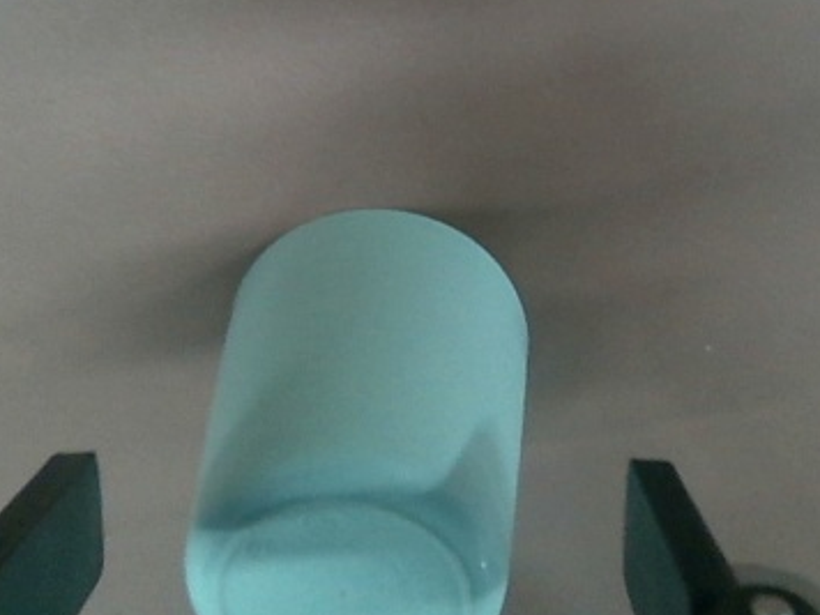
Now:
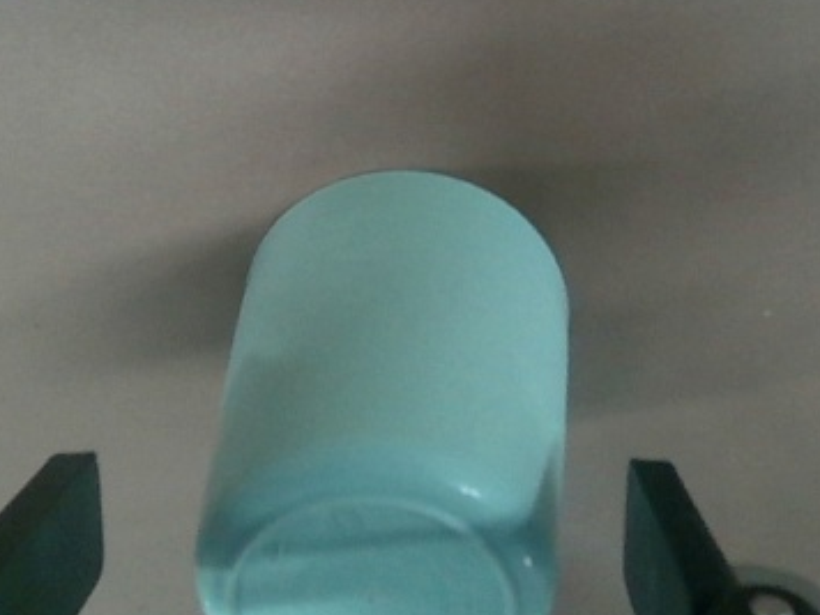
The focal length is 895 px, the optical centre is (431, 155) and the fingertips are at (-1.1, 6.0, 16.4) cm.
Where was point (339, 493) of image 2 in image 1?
[316, 502]
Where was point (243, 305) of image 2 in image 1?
[229, 329]
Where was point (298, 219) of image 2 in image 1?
[282, 254]
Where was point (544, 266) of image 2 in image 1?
[506, 299]
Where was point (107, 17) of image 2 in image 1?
[114, 61]
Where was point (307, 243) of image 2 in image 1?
[292, 273]
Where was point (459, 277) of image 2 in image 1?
[428, 310]
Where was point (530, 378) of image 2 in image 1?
[490, 401]
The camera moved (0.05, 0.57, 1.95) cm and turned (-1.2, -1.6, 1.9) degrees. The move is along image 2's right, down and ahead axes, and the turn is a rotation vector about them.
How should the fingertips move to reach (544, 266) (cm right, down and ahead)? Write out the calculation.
Same point in image 1: (506, 299)
Lens distortion: small, but the point shifts too little to triangulate reliably
Estimated depth ≈ 19.8 cm
Right of the camera = (x − centre x) × depth / focal length = (544 − 431) × 19.8 / 895 = 2.5 cm
Down from the camera = (y − centre y) × depth / focal length = (266 − 155) × 19.8 / 895 = 2.5 cm
From the fingertips = (right, down, depth) − fingertips = (2.5, 2.5, 19.8) − (-1.1, 6.0, 16.4) = (3.6, -3.5, 3.4) cm
Between the fingers? no
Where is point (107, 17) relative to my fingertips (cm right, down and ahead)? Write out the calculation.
Same point in image 1: (114, 61)
Lens distortion: small
Corrected for the turn = (114, 61) rotated by (1.2, 1.6, -1.9) degrees = (138, 53)
Disparity in y = 53 − 17 = 36 px
Pixels from centre = 53 − 155 = -102 px
Depth = (focal length × move down − pixels from centre × move ahead) / disparity = (895 × 0.57 − (-102) × 1.95) / 36 = (510.15 − (-198.9)) / 36 = 709.05 / 36 = 19.7 cm
Right of the camera = (x − centre x) × depth / focal length = (107 − 431) × 19.7 / 895 = -7.1 cm
Down from the camera = (y − centre y) × depth / focal length = (17 − 155) × 19.7 / 895 = -3.0 cm
From the fingertips = (right, down, depth) − fingertips = (-7.1, -3.0, 19.7) − (-1.1, 6.0, 16.4) = (-6.0, -9.0, 3.3) cm
Between the fingers? no
